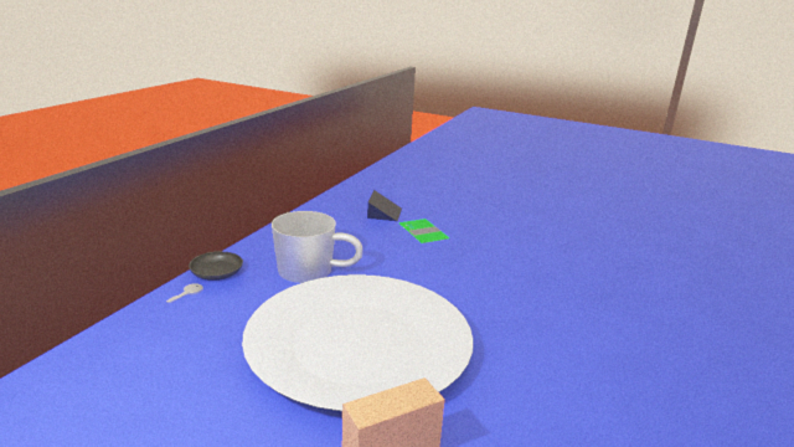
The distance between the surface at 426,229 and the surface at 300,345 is 37.9 cm.
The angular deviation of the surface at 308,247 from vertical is 4°.
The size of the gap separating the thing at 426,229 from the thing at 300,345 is 16.0 cm.
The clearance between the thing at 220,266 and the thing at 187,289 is 0.8 cm.
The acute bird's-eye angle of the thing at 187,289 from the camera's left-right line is 48°.
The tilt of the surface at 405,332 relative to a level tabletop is 0°.
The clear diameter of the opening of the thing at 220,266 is 6.9 cm.
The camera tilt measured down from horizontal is 24°.
